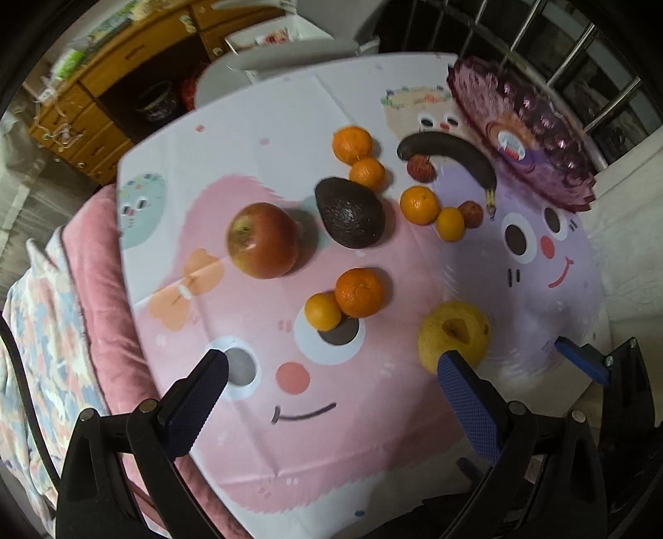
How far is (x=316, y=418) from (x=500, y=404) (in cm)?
20.2

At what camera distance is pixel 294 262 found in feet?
0.765

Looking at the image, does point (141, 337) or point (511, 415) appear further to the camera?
point (141, 337)

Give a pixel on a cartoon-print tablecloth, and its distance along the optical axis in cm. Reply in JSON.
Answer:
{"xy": [257, 415], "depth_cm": 23.0}

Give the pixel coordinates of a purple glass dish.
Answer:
(551, 137)

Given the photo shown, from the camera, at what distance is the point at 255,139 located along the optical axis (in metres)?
0.274

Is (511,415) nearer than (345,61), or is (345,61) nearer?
(511,415)

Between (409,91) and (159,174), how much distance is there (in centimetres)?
37.8

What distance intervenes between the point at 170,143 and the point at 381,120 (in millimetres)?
301

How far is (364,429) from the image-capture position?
0.228 meters

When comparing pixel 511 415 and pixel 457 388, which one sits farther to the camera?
pixel 457 388

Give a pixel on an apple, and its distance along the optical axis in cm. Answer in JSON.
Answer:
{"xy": [263, 239], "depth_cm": 20.1}

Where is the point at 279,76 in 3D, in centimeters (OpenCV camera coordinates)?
(-7.8, -31.4, 29.3)

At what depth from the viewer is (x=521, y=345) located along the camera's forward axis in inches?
9.37

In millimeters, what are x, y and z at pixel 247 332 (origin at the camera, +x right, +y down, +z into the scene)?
(-83, 51, 243)

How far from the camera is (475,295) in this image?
247 millimetres

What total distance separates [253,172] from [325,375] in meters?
0.235

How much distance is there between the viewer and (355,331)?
24.3 centimetres

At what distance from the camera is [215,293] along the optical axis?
0.814 feet

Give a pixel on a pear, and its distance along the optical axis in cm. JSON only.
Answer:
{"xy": [454, 334], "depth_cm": 19.5}

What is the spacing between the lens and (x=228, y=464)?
22.0 cm
